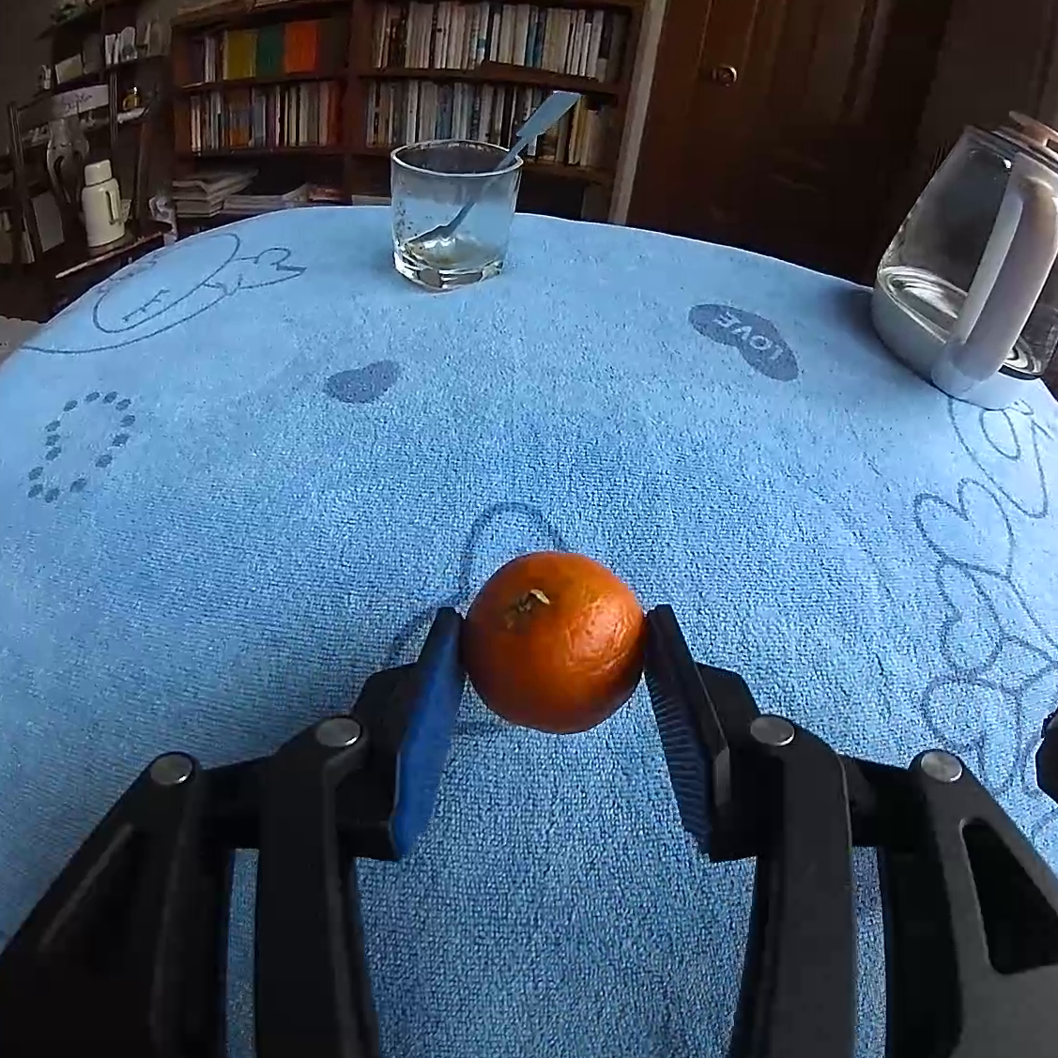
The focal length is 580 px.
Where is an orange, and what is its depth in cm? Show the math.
Location: (552, 632)
Edges: (462, 638), (641, 645)
Span in pixels = √((641 − 462)² + (645 − 638)²) = 179 px
True span ≈ 3.6 cm
Depth = focal length × true span ÷ span in pixels = 580 × 3.6 ÷ 179 = 11.7 cm
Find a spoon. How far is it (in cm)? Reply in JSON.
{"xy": [558, 102], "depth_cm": 23.7}
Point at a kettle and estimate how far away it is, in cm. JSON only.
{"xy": [980, 305], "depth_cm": 25.7}
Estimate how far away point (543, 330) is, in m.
0.289
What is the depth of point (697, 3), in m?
1.222
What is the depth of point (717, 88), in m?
1.384
